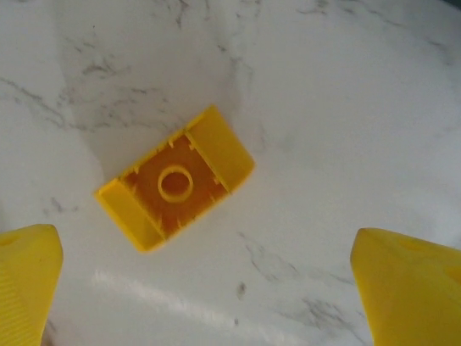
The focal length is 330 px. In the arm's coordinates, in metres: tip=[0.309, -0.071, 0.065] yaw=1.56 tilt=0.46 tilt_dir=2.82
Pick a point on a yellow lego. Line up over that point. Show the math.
Yellow lego: at (176, 188)
Going straight down, the gripper lands at: (193, 211)
Offset right in the image ≈ -0.006 m
Offset up in the image ≈ 0.008 m
Image right, in the arm's axes = (cos(yaw), sin(yaw)) = (cos(1.56), sin(1.56)) = (0.011, 1.000)
Image up, in the arm's axes = (-sin(yaw), cos(yaw)) = (-1.000, 0.011)
Move = offset right * image right + offset up * image up = -0.006 * (0.011, 1.000) + 0.008 * (-1.000, 0.011) = (-0.008, -0.006) m
Target = tip + move = (0.309, -0.071) + (-0.008, -0.006) = (0.301, -0.077) m
Distance to move = sqrt((-0.008)^2 + (-0.006)^2) = 0.010 m
Lined up before the move (within 0.02 m)? 0.010 < 0.02, so yes
